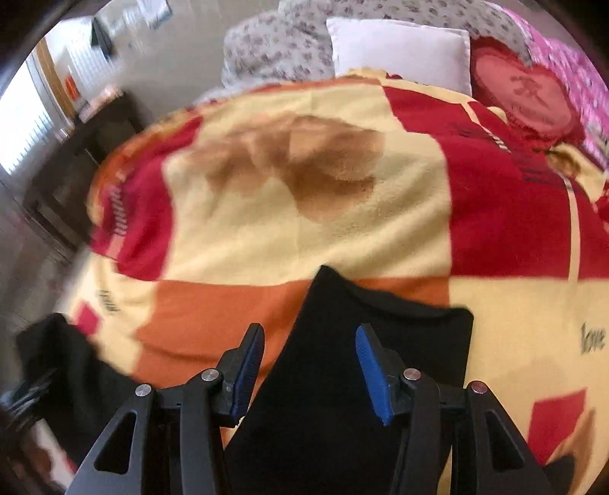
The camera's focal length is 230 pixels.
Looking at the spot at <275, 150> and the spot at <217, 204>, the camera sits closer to the spot at <275, 150>.
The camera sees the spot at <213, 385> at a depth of 6.9cm.
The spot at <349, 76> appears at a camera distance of 39.5cm.
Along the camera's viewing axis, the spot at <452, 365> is 11.2cm out.
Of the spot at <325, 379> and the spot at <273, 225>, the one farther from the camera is the spot at <273, 225>.
